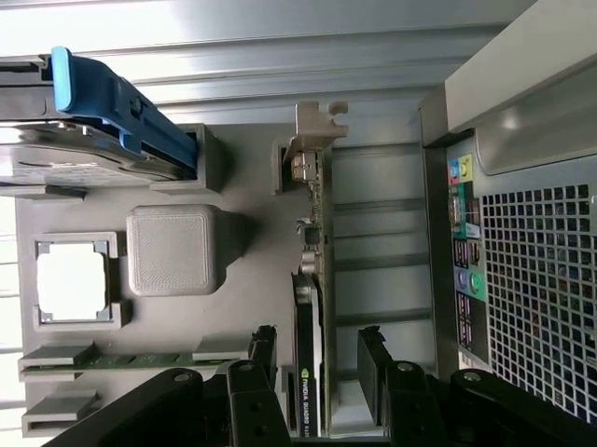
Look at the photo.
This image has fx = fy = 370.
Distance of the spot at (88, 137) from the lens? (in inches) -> 4.7 inches
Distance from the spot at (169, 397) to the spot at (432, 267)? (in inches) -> 7.8 inches
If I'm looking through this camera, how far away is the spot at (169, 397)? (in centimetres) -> 8.9 centimetres
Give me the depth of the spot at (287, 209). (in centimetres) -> 25.5 centimetres
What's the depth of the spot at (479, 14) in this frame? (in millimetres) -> 256 millimetres
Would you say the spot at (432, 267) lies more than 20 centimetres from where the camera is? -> Yes
